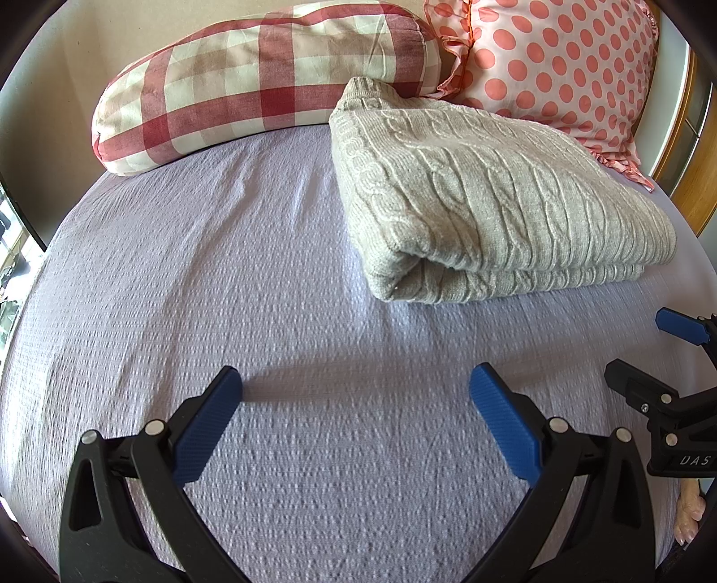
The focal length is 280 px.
Q: Could you estimate how far pixel (306, 92) is from the camera, in mm? Leave out the unit.
A: 211
Q: Find the depth of pixel (500, 428). In mm, please. Leave out the unit.
A: 78
Q: Quick check: how far is pixel (129, 234) from pixel (306, 92), in mm? Leave out the unit.
A: 208
Q: Give the range difference of pixel (129, 234) relative to pixel (442, 374). In mm, please. Leave out the unit.
A: 58
Q: How far is pixel (197, 139) from where the picture was taken, in mm? Leave out the unit.
A: 217
Q: Depth reading at pixel (234, 365), in mm? Leave out the unit.
A: 113
